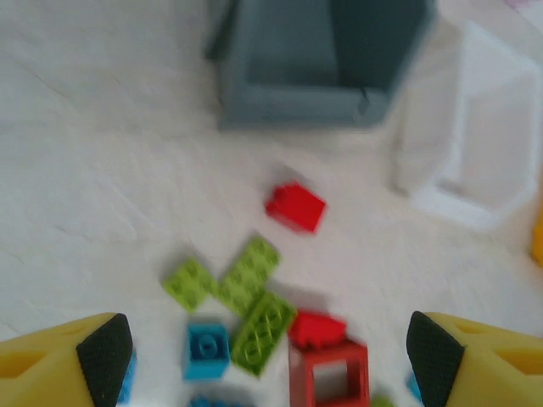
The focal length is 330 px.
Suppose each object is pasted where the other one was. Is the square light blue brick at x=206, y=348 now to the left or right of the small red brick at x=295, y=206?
right
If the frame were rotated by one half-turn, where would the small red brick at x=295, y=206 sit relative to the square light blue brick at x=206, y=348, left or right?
left
